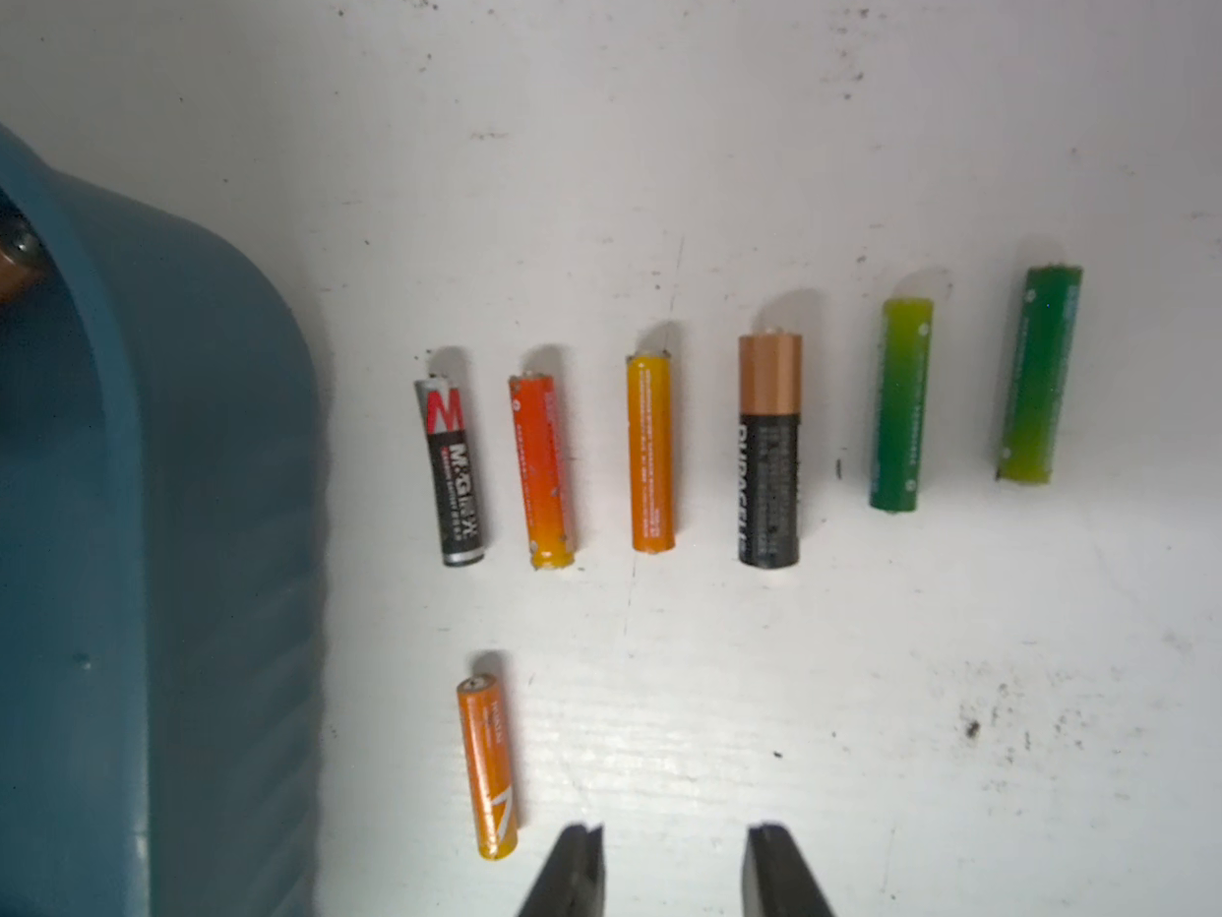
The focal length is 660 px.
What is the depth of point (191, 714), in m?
0.117
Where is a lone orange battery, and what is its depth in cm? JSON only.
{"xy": [487, 767], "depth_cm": 16.5}
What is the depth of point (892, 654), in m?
0.159
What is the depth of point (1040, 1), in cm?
13.6
